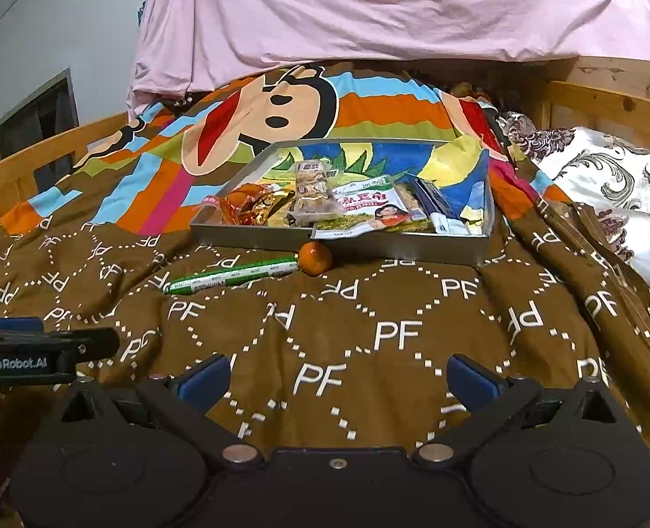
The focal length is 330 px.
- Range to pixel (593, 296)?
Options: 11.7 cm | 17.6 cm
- 17.6 cm
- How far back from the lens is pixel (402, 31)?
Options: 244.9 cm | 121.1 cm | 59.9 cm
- 59.9 cm
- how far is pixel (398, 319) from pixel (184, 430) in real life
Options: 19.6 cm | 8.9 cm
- 19.6 cm
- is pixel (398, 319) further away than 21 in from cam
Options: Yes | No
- No
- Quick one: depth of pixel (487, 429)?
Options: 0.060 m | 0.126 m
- 0.060 m
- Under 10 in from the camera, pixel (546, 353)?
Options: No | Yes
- Yes
